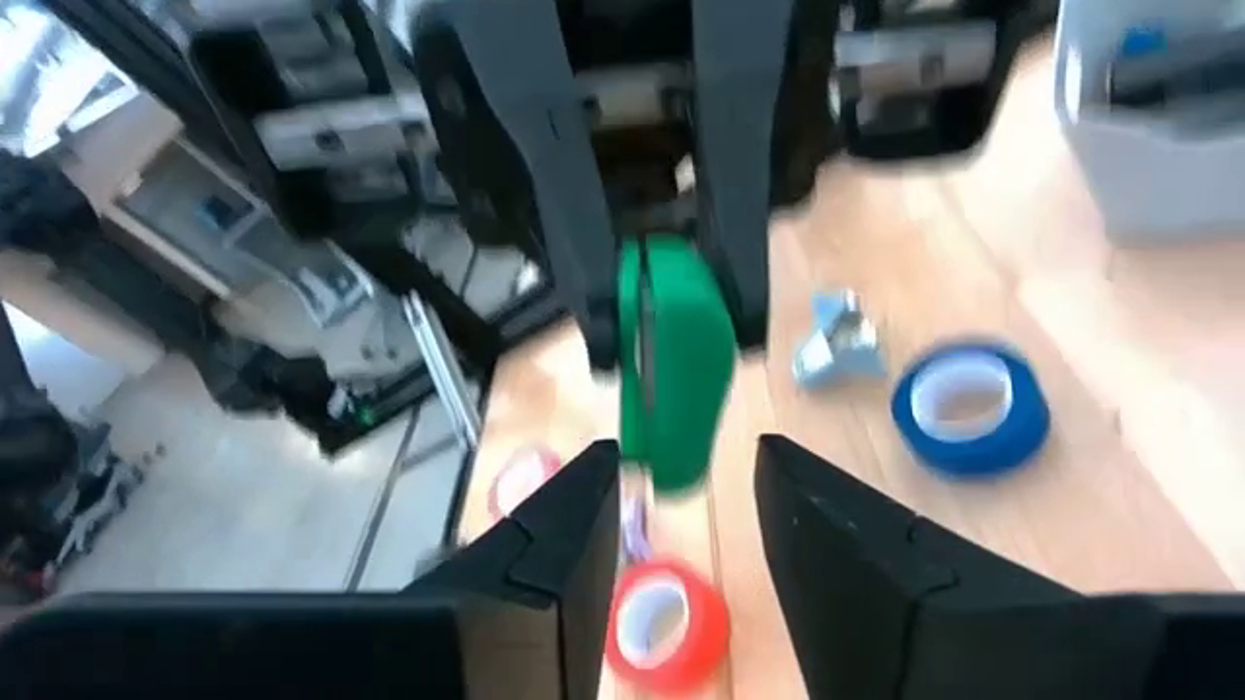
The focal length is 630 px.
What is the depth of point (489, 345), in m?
0.64
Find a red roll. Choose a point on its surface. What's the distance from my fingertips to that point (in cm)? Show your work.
Where the fingertips would meet: pixel (685, 462), depth ≈ 10.9 cm
Red roll: pixel (533, 465), depth ≈ 45.3 cm
Forward = object depth - fingertip depth = 45.3 - 10.9 = 34.4 cm
Right of the fingertips ≈ -7.5 cm
Down from the fingertips ≈ 6.1 cm
Total distance = √(forward² + right² + down²) = √(34.4² + (-7.5)² + 6.1²) = 35.7 cm
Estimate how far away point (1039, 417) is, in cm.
26.1
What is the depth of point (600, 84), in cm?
14.3
